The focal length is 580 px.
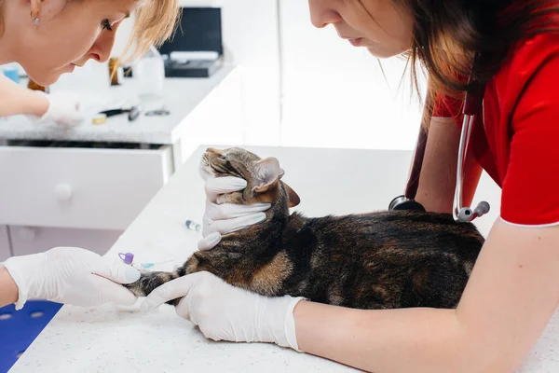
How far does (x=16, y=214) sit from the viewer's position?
7.21 ft

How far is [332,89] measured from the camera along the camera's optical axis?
287 cm

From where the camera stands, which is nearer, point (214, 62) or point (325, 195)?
point (325, 195)

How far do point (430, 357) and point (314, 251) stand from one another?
0.93ft

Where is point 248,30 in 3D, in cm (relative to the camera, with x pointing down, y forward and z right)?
(-76, 284, -15)

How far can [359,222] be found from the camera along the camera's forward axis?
1089 millimetres

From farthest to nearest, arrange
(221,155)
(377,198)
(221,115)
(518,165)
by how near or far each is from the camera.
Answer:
1. (221,115)
2. (377,198)
3. (221,155)
4. (518,165)

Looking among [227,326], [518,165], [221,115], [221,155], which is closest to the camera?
[518,165]

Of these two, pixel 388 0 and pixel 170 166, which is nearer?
pixel 388 0

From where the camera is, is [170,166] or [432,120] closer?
[432,120]

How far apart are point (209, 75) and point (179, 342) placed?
1.87 meters

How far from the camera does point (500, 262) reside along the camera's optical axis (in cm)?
77

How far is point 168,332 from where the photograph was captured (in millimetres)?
1009

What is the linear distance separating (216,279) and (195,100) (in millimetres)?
1476

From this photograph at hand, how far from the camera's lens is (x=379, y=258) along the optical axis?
1001mm

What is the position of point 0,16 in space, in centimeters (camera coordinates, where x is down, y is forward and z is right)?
(-31, 106, -51)

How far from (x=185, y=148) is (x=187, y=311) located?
1.25m

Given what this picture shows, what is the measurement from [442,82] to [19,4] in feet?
2.45

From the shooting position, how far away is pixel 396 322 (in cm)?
89

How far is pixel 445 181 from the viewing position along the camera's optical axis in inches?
50.5

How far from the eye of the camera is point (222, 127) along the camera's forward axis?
2.71 m

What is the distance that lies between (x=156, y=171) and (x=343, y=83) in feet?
3.91

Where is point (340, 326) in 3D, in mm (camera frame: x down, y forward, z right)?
(220, 918, 96)
